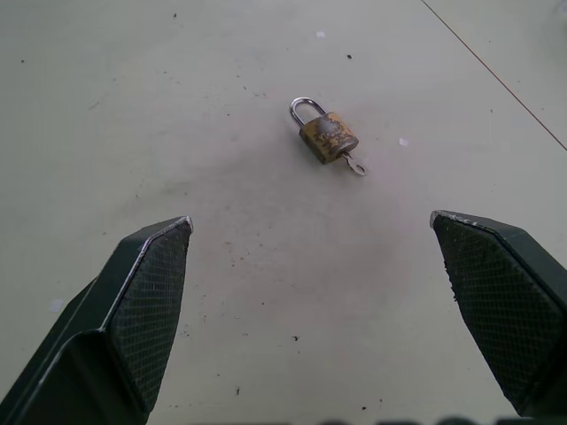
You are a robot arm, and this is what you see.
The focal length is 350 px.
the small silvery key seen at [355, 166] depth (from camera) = 7.6 in.
